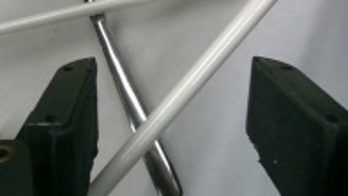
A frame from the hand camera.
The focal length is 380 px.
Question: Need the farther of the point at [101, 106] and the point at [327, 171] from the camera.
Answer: The point at [101, 106].

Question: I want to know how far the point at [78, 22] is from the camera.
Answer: 0.175 m.

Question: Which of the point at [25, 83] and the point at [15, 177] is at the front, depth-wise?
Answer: The point at [15, 177].

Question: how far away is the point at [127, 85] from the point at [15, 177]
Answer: 0.101 m.

